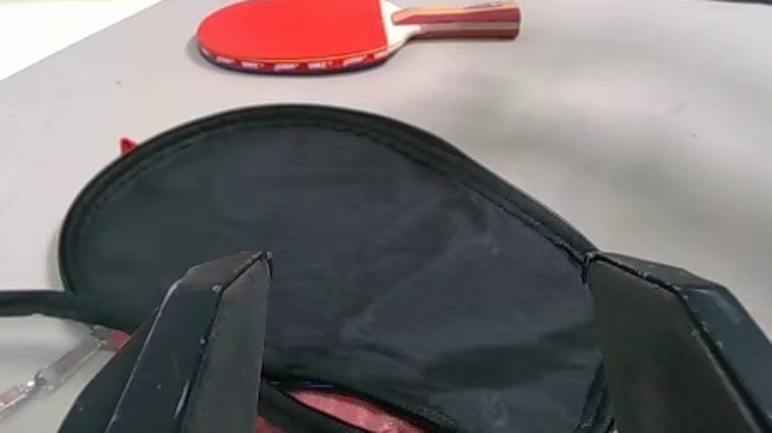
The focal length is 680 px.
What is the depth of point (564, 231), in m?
0.30
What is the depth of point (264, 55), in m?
0.48
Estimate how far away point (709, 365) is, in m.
0.07
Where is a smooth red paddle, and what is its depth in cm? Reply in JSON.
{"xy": [303, 33], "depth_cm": 51.8}
